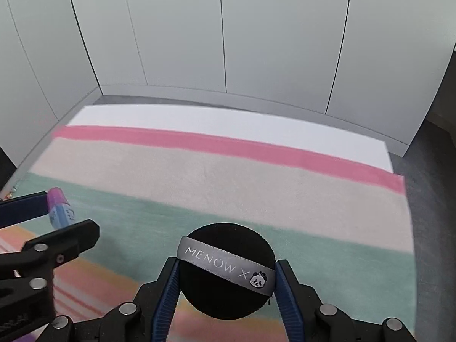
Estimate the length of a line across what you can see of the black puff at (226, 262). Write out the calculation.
Physical size ≈ 5.2 cm
Opposite edges: (226, 222), (226, 320)
Size in pixels = 320 − 222 = 98 px
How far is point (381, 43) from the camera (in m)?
0.542
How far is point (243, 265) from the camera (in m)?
0.108
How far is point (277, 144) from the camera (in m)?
0.281
